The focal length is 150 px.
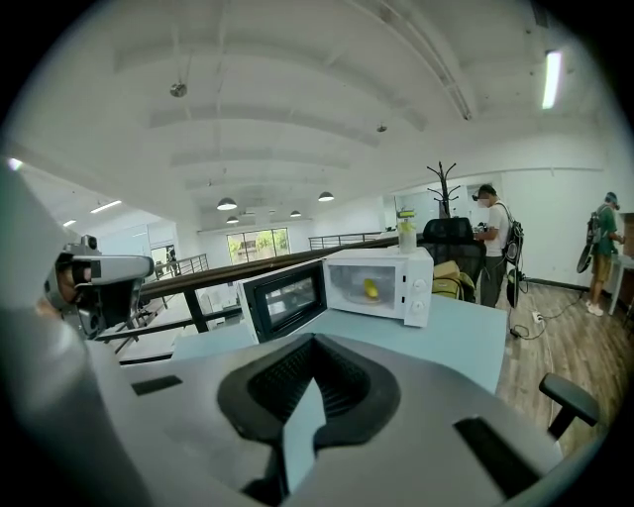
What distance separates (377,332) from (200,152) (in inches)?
173.78

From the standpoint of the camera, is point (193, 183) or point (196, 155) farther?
point (193, 183)

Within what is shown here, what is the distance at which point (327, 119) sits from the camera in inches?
97.58

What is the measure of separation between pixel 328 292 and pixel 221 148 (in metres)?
3.998

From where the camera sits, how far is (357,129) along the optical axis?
2.833 m

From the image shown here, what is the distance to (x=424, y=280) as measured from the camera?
0.401 m

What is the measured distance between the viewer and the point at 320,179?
5.255m

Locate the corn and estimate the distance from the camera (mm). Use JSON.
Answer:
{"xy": [370, 290], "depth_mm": 633}

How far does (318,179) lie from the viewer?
17.146 ft

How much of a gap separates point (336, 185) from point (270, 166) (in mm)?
2643

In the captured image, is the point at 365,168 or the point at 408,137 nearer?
the point at 408,137

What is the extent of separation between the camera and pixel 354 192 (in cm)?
497.1

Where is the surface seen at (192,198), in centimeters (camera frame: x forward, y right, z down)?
(420.2, -436.3, -204.8)

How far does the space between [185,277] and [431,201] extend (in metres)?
5.254

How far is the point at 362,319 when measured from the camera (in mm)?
571

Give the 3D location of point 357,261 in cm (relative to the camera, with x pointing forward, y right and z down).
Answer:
(54.6, 15.1, 2.0)

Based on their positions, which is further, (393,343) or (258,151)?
(258,151)

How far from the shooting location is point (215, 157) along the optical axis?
289.4 cm
